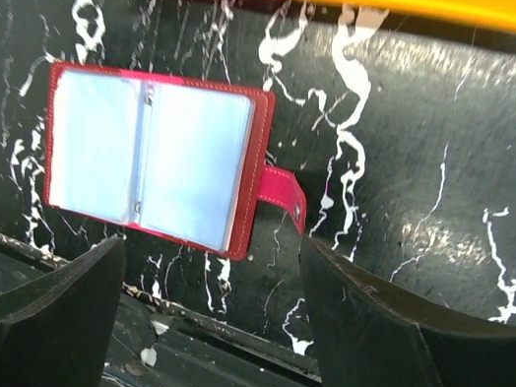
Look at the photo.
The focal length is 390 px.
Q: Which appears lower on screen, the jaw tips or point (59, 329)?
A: Point (59, 329)
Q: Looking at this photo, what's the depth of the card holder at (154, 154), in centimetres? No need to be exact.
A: 25 cm
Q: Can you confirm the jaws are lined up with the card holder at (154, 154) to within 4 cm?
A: No
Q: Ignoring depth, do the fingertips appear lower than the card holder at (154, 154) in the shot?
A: Yes
